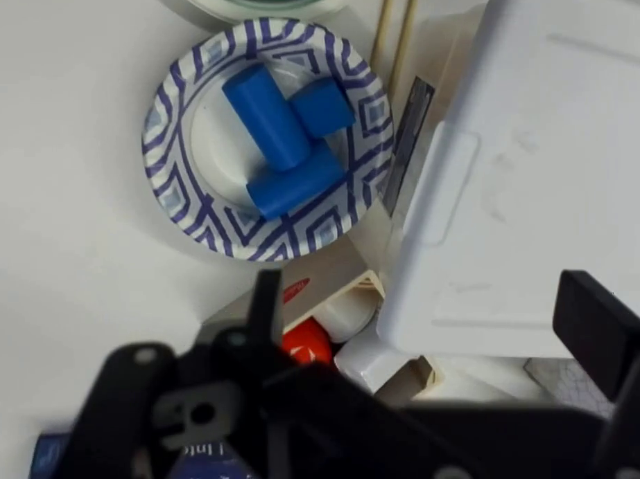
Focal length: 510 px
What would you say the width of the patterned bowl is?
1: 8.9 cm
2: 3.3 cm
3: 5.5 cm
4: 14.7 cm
4

